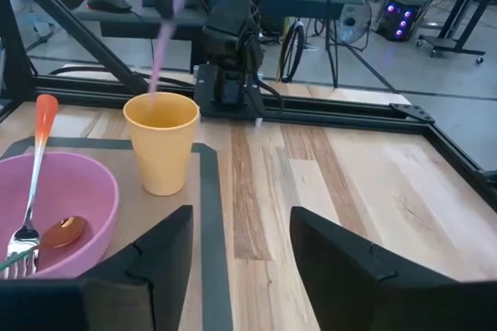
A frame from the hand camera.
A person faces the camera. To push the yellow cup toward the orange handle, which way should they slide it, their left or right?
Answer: right
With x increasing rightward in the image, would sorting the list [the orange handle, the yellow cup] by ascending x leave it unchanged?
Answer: yes
